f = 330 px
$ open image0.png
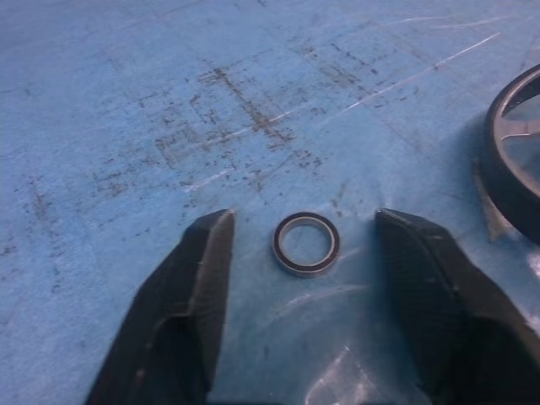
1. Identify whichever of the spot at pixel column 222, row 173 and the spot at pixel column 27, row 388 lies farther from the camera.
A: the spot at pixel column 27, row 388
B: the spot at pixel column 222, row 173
B: the spot at pixel column 222, row 173
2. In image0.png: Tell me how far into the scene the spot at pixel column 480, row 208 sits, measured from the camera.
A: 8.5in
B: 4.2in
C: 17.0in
B: 4.2in
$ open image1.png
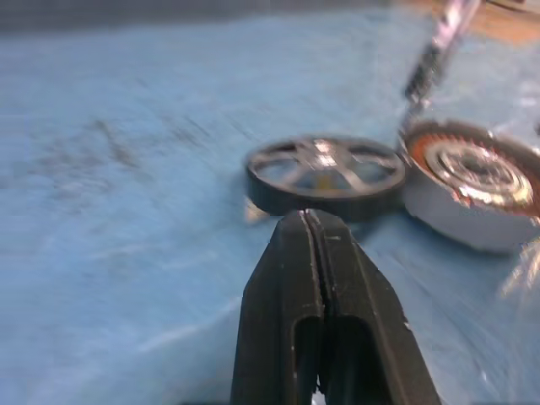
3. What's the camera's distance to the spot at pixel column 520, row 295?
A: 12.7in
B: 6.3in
B: 6.3in
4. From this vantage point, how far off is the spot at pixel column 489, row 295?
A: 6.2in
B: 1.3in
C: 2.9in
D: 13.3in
A: 6.2in
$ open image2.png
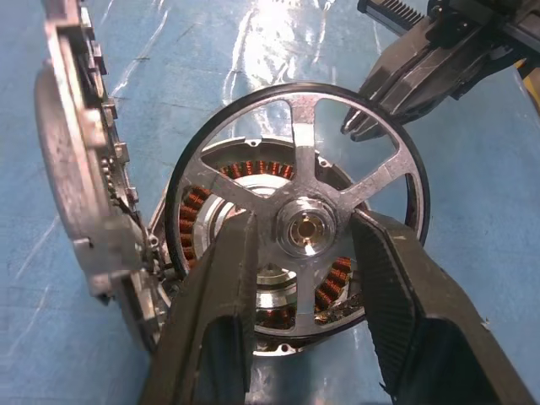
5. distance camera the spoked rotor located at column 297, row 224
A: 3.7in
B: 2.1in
A: 3.7in
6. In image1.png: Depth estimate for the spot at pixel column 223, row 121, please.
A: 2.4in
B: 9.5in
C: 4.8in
B: 9.5in
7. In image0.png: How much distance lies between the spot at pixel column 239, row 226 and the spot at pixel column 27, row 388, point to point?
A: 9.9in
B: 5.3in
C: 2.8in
C: 2.8in
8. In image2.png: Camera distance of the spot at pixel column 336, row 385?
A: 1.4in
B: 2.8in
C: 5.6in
C: 5.6in
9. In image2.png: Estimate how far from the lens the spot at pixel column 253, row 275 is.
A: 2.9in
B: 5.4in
A: 2.9in
